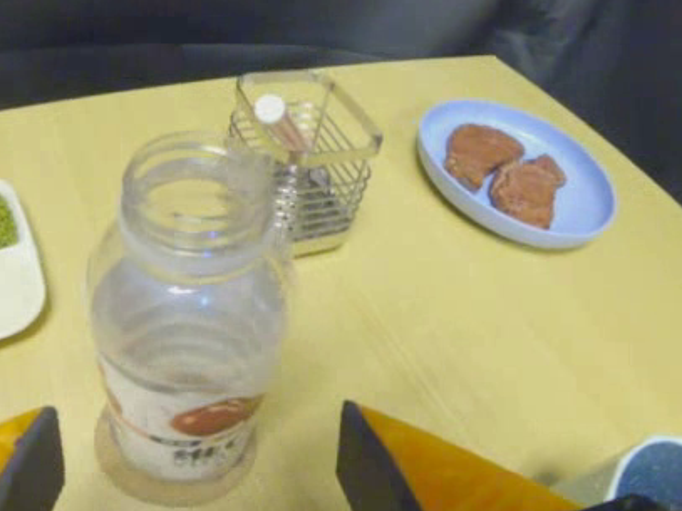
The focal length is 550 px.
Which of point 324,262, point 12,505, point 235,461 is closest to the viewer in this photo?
point 12,505

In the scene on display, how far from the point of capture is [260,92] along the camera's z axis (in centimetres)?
35.5

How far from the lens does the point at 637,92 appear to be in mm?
968

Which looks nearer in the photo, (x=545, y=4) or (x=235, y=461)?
(x=235, y=461)

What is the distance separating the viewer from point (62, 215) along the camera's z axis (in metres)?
0.339

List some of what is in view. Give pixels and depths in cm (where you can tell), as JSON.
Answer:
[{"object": "cup", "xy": [656, 474]}, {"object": "blue plate", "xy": [518, 173], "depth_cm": 48.1}, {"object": "clear plastic bottle", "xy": [188, 324]}, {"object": "clear wire basket", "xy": [304, 158]}, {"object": "yellow table", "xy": [501, 342], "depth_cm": 36.4}, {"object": "round coaster", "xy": [181, 481], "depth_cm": 22.9}]

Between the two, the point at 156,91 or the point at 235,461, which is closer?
the point at 235,461

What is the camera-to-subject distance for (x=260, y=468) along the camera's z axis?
261 mm

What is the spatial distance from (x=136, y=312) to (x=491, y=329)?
0.284 m

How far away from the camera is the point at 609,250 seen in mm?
467

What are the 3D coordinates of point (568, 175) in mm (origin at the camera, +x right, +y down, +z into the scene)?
(233, -86, 516)

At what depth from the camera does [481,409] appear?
32.1cm

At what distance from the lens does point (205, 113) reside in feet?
1.525

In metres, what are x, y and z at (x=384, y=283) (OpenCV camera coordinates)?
(0.031, 0.023, 0.380)

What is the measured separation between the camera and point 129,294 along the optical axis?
140 millimetres

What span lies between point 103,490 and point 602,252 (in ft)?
1.447

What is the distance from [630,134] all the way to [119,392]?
3.772 ft

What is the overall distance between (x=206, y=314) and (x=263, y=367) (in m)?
0.034
